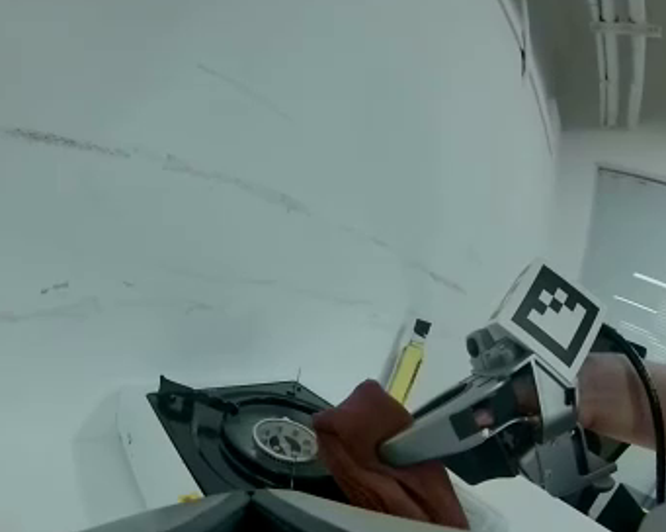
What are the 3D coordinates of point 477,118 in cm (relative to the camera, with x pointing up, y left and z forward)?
(40.2, -39.6, 80.6)

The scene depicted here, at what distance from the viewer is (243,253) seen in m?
0.343

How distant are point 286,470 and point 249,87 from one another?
388 mm

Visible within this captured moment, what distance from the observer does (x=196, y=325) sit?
1.006 ft

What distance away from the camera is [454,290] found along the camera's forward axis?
0.847m

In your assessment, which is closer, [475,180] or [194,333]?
[194,333]

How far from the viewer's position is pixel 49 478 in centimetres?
14.0

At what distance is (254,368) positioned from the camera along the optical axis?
1.241 ft

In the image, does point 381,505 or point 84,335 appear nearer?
point 381,505

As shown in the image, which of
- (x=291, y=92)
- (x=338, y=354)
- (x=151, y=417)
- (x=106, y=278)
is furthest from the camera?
(x=338, y=354)

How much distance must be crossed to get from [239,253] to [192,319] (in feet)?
0.314

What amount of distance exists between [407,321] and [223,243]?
481mm

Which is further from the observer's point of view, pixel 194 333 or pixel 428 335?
pixel 428 335

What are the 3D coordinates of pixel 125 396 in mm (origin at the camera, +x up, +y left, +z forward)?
(-125, 206, 227)

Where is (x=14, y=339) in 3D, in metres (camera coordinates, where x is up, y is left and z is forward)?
(-0.048, 0.282, 0.162)

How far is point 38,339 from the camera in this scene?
0.588ft

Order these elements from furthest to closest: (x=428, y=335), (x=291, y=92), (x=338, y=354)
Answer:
(x=428, y=335), (x=338, y=354), (x=291, y=92)

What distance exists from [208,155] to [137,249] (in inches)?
4.86

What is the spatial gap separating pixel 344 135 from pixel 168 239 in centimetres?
29.1

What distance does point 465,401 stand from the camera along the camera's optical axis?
196 millimetres

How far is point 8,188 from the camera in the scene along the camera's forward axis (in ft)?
0.522

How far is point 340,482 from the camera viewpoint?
0.638 feet

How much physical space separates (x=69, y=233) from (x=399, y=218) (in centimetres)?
51.2
